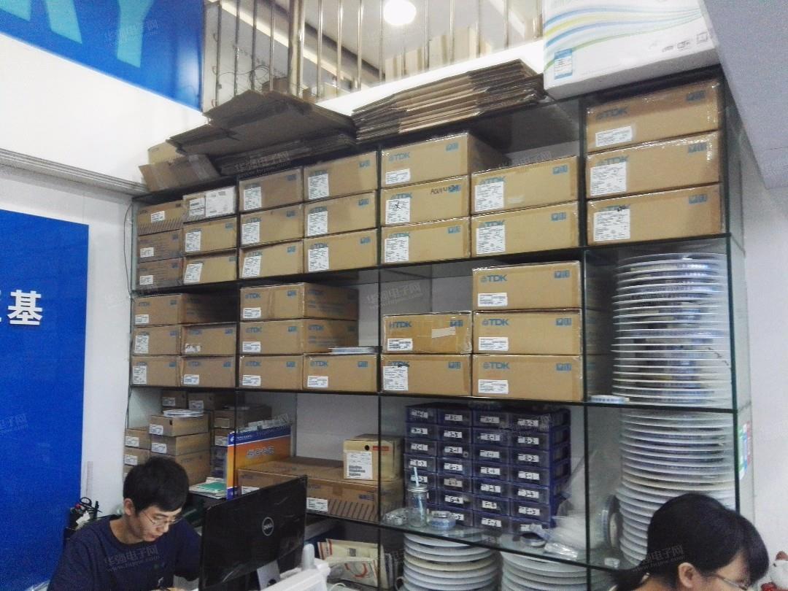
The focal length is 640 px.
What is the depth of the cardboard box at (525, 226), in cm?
214.7
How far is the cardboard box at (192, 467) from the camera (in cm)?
300.6
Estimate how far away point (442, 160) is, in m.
2.305
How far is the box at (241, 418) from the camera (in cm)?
293.2
